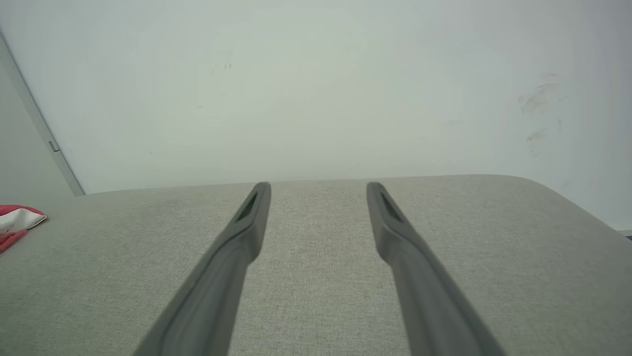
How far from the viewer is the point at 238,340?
215 millimetres

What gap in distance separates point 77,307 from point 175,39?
1.951ft

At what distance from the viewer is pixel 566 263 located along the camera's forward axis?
0.256 m

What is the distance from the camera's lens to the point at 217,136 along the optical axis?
677 mm

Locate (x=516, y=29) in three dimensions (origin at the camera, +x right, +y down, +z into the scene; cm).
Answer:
(43.4, -31.4, 49.7)

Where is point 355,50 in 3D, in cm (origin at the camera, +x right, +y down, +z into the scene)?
(9.2, -28.8, 55.2)

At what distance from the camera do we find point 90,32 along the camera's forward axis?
0.601 meters

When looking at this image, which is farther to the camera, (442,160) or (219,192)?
(442,160)

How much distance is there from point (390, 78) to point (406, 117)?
10.1 cm

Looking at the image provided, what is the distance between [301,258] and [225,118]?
496 mm

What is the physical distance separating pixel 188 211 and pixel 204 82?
36.7 centimetres

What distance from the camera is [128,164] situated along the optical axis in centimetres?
75.5

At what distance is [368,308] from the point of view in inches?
9.08

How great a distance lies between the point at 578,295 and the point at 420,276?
29.1 centimetres

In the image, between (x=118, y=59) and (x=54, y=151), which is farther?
(x=54, y=151)

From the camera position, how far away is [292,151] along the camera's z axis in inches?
26.22

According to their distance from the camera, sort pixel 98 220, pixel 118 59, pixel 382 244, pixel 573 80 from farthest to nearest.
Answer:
pixel 118 59 > pixel 573 80 > pixel 98 220 > pixel 382 244

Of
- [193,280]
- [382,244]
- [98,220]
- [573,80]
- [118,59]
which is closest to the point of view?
[193,280]

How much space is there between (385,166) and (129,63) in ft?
2.422

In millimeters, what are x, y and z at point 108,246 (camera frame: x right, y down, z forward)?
(-310, 107, 350)

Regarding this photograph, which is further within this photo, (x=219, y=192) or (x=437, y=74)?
(x=437, y=74)

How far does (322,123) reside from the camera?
626 millimetres

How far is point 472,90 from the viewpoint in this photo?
55.5cm
